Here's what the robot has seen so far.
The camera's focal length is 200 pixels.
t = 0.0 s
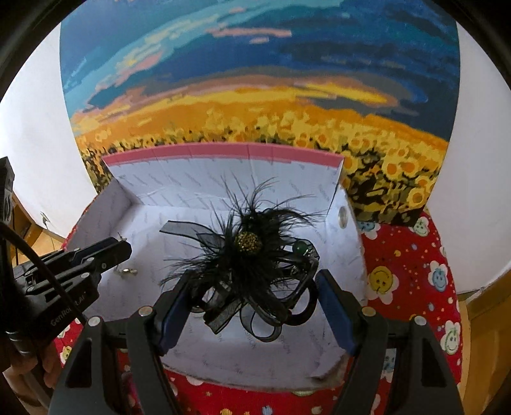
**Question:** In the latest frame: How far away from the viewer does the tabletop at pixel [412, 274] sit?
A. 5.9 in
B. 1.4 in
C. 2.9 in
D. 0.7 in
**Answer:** A.

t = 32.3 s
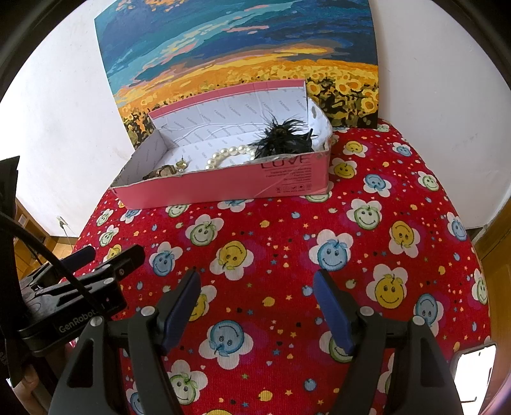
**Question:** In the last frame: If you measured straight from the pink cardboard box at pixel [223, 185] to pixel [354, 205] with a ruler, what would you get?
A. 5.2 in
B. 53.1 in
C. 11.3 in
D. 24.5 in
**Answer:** A.

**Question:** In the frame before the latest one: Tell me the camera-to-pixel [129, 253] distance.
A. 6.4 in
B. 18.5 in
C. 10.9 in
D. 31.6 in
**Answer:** A.

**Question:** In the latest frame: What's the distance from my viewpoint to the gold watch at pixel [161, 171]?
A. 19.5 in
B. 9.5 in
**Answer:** B.

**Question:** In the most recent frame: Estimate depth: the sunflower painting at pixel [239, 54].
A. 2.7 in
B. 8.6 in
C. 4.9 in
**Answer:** B.

